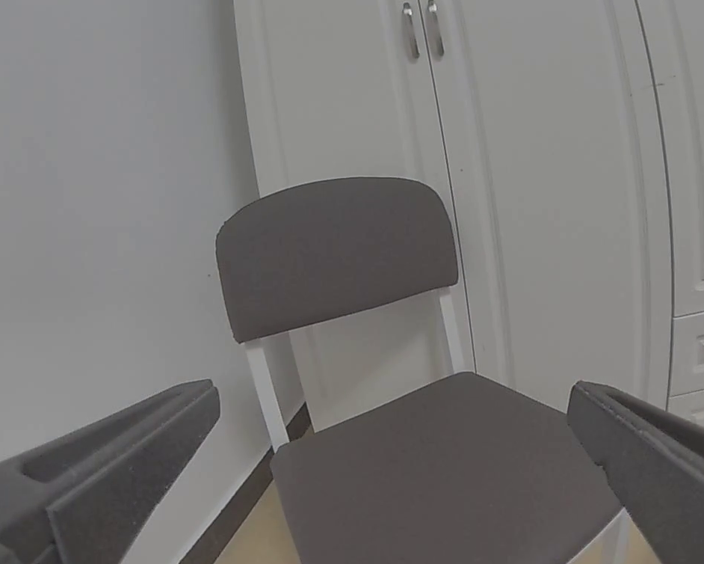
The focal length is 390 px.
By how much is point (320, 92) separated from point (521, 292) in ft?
1.789

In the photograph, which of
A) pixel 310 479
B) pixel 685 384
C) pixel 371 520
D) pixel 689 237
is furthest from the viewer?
pixel 685 384

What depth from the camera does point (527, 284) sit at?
0.682 m

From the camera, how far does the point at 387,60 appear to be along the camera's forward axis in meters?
0.631

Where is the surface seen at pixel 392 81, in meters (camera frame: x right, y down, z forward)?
(0.071, -0.363, 0.641)

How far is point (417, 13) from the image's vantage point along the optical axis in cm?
58.4

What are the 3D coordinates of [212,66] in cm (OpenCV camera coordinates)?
(-41.4, -59.4, 96.4)

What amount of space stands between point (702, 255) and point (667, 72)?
34.9 centimetres

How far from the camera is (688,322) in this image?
599 millimetres

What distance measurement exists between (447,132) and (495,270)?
0.270m

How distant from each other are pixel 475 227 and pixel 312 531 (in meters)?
0.537

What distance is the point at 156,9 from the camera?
2.444 feet

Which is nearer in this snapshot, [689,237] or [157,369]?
[689,237]

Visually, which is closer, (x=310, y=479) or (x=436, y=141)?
(x=310, y=479)

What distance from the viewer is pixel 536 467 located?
425 mm

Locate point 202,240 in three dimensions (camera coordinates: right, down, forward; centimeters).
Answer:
(-37.3, -9.3, 93.6)

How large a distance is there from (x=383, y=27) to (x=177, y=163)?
56.8cm

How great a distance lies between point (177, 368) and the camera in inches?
32.90

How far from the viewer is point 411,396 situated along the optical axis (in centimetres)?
64.4

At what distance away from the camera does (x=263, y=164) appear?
77.6 centimetres

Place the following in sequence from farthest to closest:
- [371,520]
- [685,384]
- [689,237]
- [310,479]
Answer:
[685,384] → [689,237] → [310,479] → [371,520]

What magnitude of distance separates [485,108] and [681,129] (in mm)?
369

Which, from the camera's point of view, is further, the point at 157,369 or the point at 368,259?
the point at 157,369
